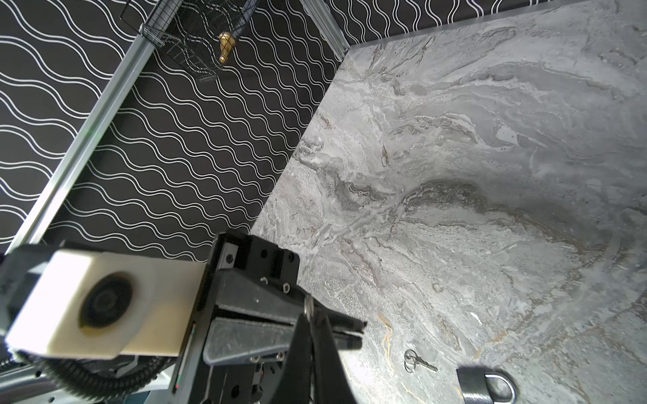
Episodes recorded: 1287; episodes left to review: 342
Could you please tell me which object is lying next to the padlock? A small key on a ring.
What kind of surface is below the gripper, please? A grey, marble-patterned surface.
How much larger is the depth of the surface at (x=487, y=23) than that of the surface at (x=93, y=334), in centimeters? 33.8
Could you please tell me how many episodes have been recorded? 1287 episodes.
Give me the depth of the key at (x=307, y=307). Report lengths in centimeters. 9.4
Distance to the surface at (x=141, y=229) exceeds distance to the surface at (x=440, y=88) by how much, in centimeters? 9.7
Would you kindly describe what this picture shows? A robot gripper is held over a grey marbled surface with a small key and a padlock on it, beside a dark wavy-patterned area with metal rails and a wire basket.
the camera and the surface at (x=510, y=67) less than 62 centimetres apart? Yes.
